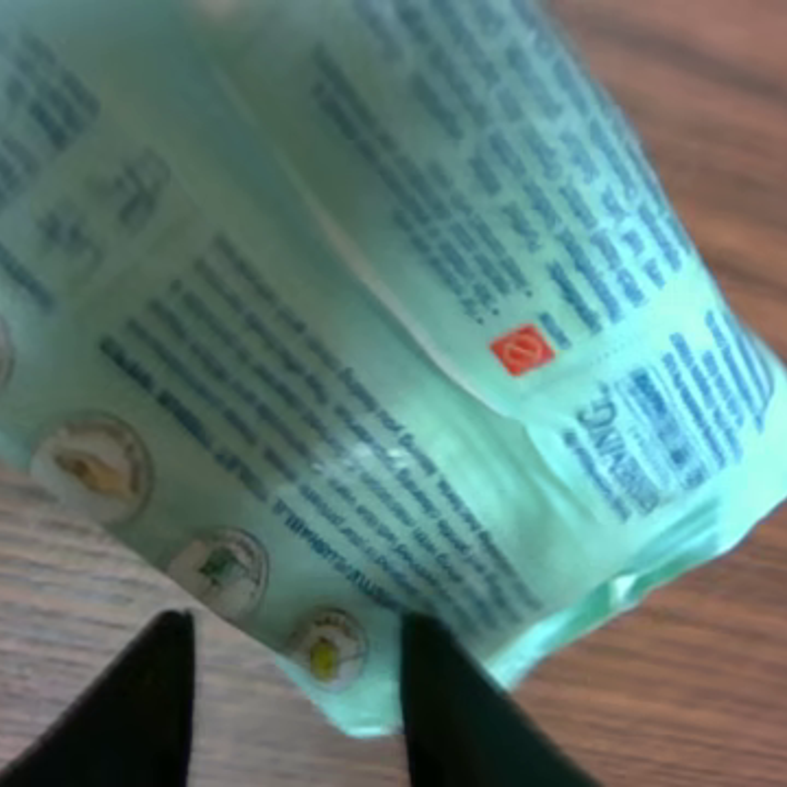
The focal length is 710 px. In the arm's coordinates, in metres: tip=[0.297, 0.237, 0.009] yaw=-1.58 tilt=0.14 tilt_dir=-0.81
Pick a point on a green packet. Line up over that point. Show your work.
Green packet: pixel (254, 250)
Spot straight below the gripper: (293, 580)
Offset right in the picture ≈ -0.005 m
Offset up in the picture ≈ 0.053 m
Picture right, in the arm's axes = (cos(yaw), sin(yaw)) = (cos(-1.58), sin(-1.58)) = (-0.009, -1.000)
Picture up, in the arm's axes = (-sin(yaw), cos(yaw)) = (1.000, -0.009)
Move = offset right × picture right + offset up × picture up = -0.005 × (-0.009, -1.000) + 0.053 × (1.000, -0.009) = (0.053, 0.005) m
Goal = tip + move = (0.297, 0.237) + (0.053, 0.005) = (0.350, 0.242) m
Distance to move = √(0.053² + 0.005²) = 0.053 m
Already lined up (within 0.02 m)? 0.053 ≥ 0.02, so no
